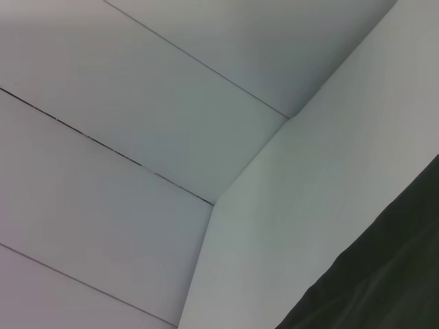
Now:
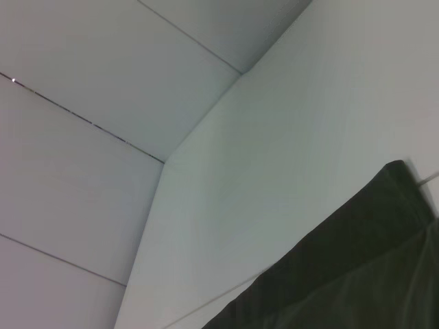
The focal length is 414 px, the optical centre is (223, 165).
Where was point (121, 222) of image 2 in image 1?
[173, 263]
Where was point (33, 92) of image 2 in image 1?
[96, 140]
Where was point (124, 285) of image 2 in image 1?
[175, 326]
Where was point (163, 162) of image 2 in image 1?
[212, 204]
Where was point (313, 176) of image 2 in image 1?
[363, 215]
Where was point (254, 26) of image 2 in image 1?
[300, 74]
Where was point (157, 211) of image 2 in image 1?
[207, 252]
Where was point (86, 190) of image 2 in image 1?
[140, 232]
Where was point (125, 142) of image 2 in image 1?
[176, 185]
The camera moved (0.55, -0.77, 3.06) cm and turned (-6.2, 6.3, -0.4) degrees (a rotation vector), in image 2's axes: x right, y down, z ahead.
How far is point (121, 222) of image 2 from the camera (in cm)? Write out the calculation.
Match in image 1: (173, 263)
Lens distortion: small
Without the rotation = (173, 263) rotated by (6.2, -6.3, 0.4) degrees = (127, 218)
Disparity in x = 127 - 121 = 6 px, too small to triangulate
Estimated depth: about 107.3 cm
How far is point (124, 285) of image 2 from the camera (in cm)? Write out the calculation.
Match in image 1: (175, 326)
Lens distortion: small
Without the rotation = (175, 326) rotated by (6.2, -6.3, 0.4) degrees = (130, 278)
Disparity in y = 278 - 285 = -7 px, too small to triangulate
Estimated depth: about 100.4 cm
